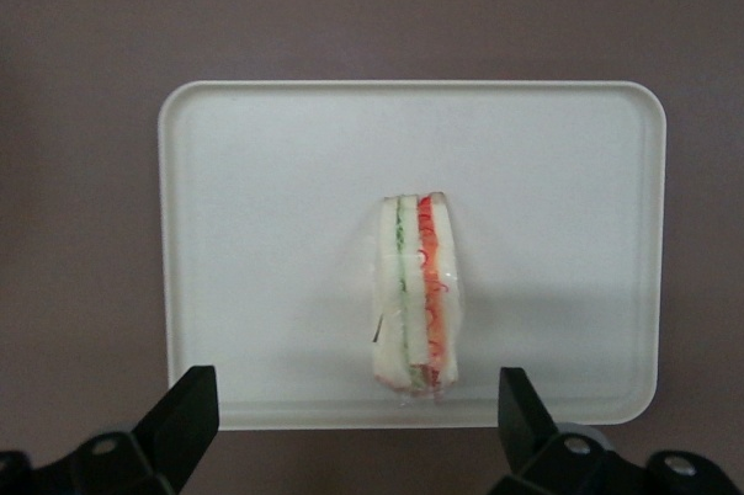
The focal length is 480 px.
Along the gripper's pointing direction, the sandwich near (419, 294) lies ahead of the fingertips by 14.2 centimetres.
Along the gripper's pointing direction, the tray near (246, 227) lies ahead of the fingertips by 20.9 centimetres.
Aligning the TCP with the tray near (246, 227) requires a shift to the left.
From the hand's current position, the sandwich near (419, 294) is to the right.
